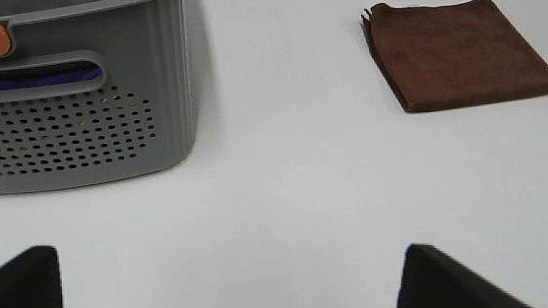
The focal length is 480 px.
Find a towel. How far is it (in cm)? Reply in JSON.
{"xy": [457, 52], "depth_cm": 52.1}
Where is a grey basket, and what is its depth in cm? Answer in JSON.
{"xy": [66, 133], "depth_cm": 37.2}
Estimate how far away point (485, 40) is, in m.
0.53
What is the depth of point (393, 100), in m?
0.50
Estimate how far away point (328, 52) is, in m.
0.55
